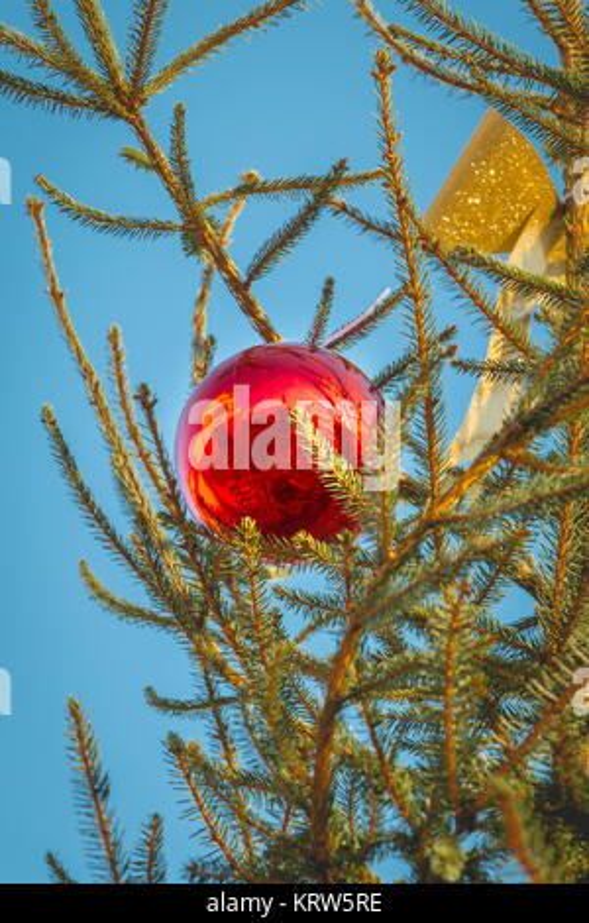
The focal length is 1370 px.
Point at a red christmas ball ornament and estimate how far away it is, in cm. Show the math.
Position in the image: (269, 440)
Opposite edges: (195, 515), (350, 364)
Span in pixels = √((350 − 195)² + (515 − 364)²) = 216 px
Actual span ≈ 9.8 cm
Distance = focal length × actual span ÷ span in pixels = 1370 × 9.8 ÷ 216 = 62.2 cm
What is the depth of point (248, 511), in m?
0.62
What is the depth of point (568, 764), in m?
0.49
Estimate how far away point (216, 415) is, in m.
0.61
